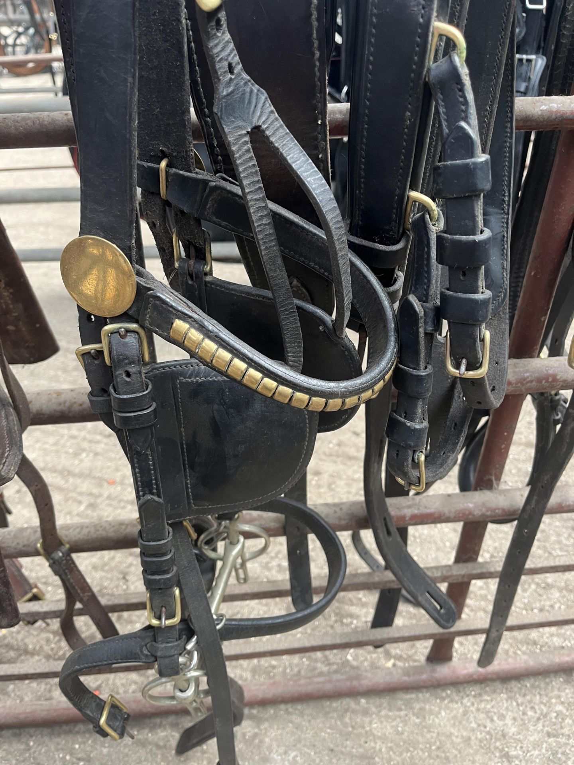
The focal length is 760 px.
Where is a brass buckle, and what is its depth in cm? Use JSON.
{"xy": [469, 372], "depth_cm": 50.2}
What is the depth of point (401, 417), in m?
0.521
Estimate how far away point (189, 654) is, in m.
0.582
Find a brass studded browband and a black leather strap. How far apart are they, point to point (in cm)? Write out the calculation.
Brass studded browband: at (258, 379), depth ≈ 43.0 cm
Black leather strap: at (237, 128), depth ≈ 40.5 cm
Offset across the image ≈ 13.4 cm
Depth offset = 43.0 - 40.5 = 2.5 cm
Straight-line distance = √(offset across the image² + depth offset²) = √(13.4² + 2.5²) = 13.6 cm
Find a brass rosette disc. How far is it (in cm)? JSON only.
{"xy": [98, 276], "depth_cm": 42.5}
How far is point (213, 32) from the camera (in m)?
0.390
